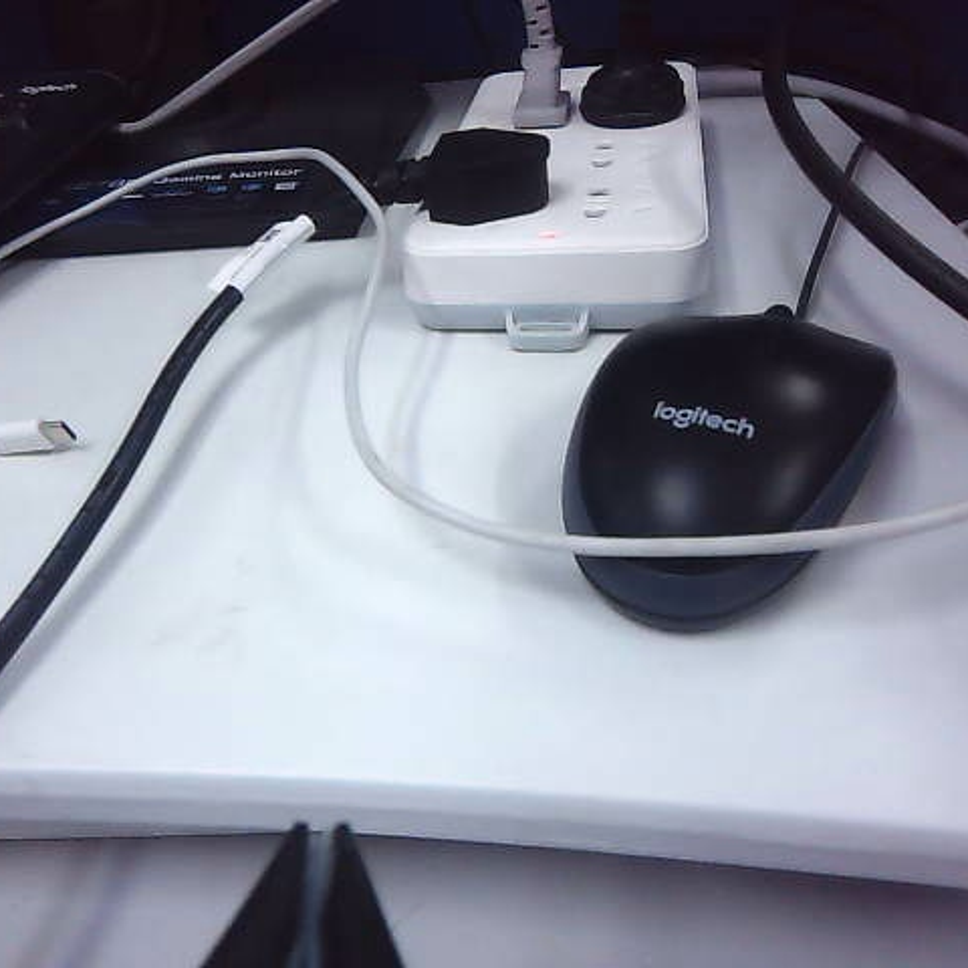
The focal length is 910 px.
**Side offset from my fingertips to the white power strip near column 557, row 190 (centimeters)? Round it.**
Looks like 5 centimeters right.

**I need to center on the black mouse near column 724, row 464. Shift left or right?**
From what I can see, right.

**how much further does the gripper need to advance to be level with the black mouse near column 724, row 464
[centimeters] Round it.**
Around 9 centimeters forward.

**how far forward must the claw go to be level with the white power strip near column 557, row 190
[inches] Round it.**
Around 9 inches to go.

